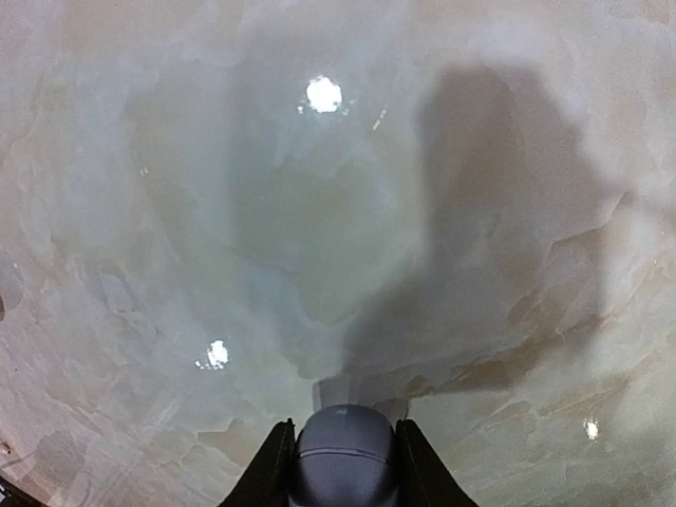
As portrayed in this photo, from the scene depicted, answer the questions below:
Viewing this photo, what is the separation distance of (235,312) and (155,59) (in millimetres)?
79

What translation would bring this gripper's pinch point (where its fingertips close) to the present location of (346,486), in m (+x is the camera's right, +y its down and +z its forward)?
(0.000, -0.002, -0.027)

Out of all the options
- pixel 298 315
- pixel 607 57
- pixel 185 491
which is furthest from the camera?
pixel 185 491

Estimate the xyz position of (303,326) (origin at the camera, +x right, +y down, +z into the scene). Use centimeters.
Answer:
(-1.0, 2.2, 10.3)

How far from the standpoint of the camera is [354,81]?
0.256ft

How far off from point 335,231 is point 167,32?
0.074 metres

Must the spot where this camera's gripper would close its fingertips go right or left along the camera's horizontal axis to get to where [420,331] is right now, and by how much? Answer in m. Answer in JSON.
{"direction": "right", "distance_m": 0.021}

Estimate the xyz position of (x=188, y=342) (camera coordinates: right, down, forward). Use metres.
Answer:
(-0.052, 0.031, 0.114)

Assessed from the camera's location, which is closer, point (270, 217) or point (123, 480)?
point (270, 217)

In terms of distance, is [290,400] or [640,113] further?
[290,400]

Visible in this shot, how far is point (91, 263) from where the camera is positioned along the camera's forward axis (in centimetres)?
11.2

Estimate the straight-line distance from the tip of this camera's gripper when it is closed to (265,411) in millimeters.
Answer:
38

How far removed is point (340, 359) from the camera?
10.4 cm

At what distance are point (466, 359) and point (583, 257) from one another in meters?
0.044

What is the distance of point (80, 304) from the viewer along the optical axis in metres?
0.121

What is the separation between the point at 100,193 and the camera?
0.101 m

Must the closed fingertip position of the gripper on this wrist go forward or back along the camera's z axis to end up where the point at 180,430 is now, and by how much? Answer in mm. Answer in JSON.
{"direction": "forward", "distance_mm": 41}

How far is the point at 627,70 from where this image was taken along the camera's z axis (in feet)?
0.205

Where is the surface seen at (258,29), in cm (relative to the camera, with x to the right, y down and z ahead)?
(-2.0, -5.6, 7.7)

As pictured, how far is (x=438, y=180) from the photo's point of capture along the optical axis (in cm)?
8.2

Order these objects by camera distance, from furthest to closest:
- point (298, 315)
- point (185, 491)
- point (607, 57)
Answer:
point (185, 491), point (298, 315), point (607, 57)

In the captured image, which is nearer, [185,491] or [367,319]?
[367,319]

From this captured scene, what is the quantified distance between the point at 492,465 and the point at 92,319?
0.168 metres

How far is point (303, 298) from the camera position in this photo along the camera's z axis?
0.099 metres

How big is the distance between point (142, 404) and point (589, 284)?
0.175m

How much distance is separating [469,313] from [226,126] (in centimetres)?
8.1

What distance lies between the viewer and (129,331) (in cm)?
11.9
